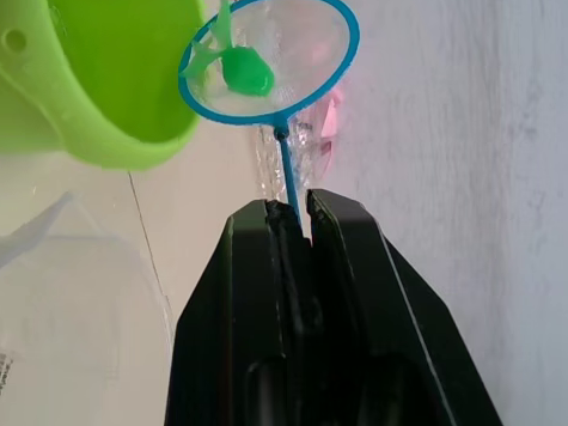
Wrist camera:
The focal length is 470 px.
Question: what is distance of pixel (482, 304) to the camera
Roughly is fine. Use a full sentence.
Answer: The z-distance from the camera to pixel (482, 304) is 0.73 m.

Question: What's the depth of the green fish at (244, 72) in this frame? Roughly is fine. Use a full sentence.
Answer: The camera is separated from the green fish at (244, 72) by 0.18 m.

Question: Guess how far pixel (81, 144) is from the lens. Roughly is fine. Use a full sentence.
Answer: In this image, the depth of pixel (81, 144) is roughly 0.16 m.

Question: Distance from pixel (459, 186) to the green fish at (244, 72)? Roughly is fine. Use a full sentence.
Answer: In the real scene, the green fish at (244, 72) and pixel (459, 186) are separated by 0.49 m, point to point.

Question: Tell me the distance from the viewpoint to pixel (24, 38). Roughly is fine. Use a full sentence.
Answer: From the lens, pixel (24, 38) is about 0.13 m away.

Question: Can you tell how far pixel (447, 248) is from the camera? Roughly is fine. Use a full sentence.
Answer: The distance from the camera to pixel (447, 248) is 0.66 m.

